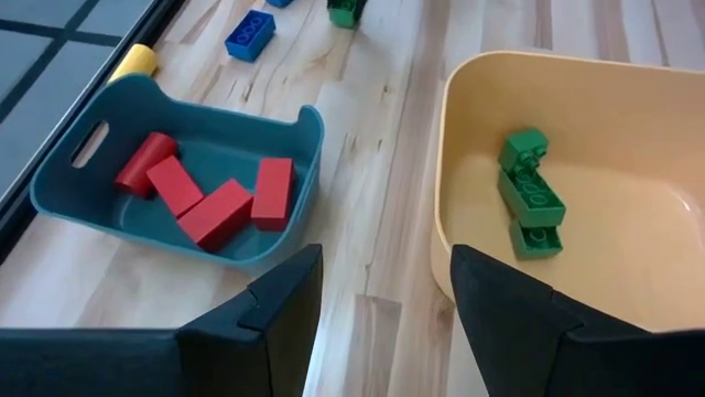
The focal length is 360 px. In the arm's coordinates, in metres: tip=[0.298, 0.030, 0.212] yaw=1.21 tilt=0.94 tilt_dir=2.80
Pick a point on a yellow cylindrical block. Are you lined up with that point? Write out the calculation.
Yellow cylindrical block: at (140, 61)
Spot straight below the gripper: (379, 369)
Offset right in the picture ≈ -0.259 m
Offset up in the picture ≈ 0.310 m
Picture right, in the arm's axes = (cos(yaw), sin(yaw)) = (cos(1.21), sin(1.21)) = (0.353, 0.936)
Picture up, in the arm's axes = (-sin(yaw), cos(yaw)) = (-0.936, 0.353)
Move = offset right × picture right + offset up × picture up = -0.259 × (0.353, 0.936) + 0.310 × (-0.936, 0.353) = (-0.382, -0.133) m
Goal = tip + move = (0.298, 0.030) + (-0.382, -0.133) = (-0.084, -0.103) m
Length of the move = √((-0.382)² + (-0.133)²) = 0.404 m
Lined up (within 0.02 m)? 0.404 ≥ 0.02, so no
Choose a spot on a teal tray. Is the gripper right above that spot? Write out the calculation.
Teal tray: at (226, 138)
Spot straight below the gripper: (379, 369)
Offset right in the picture ≈ -0.146 m
Offset up in the picture ≈ 0.206 m
Picture right, in the arm's axes = (cos(yaw), sin(yaw)) = (cos(1.21), sin(1.21)) = (0.353, 0.936)
Picture up, in the arm's axes = (-sin(yaw), cos(yaw)) = (-0.936, 0.353)
Move = offset right × picture right + offset up × picture up = -0.146 × (0.353, 0.936) + 0.206 × (-0.936, 0.353) = (-0.244, -0.064) m
Goal = tip + move = (0.298, 0.030) + (-0.244, -0.064) = (0.054, -0.034) m
Length of the move = √((-0.244)² + (-0.064)²) = 0.252 m
Lined up (within 0.02 m)? 0.252 ≥ 0.02, so no
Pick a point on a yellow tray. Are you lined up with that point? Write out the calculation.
Yellow tray: at (618, 111)
Spot straight below the gripper: (379, 369)
Offset right in the picture ≈ 0.200 m
Offset up in the picture ≈ 0.175 m
Picture right, in the arm's axes = (cos(yaw), sin(yaw)) = (cos(1.21), sin(1.21)) = (0.353, 0.936)
Picture up, in the arm's axes = (-sin(yaw), cos(yaw)) = (-0.936, 0.353)
Move = offset right × picture right + offset up × picture up = 0.200 × (0.353, 0.936) + 0.175 × (-0.936, 0.353) = (-0.093, 0.249) m
Goal = tip + move = (0.298, 0.030) + (-0.093, 0.249) = (0.205, 0.279) m
Length of the move = √((-0.093)² + 0.249²) = 0.266 m
Lined up (within 0.02 m)? 0.266 ≥ 0.02, so no
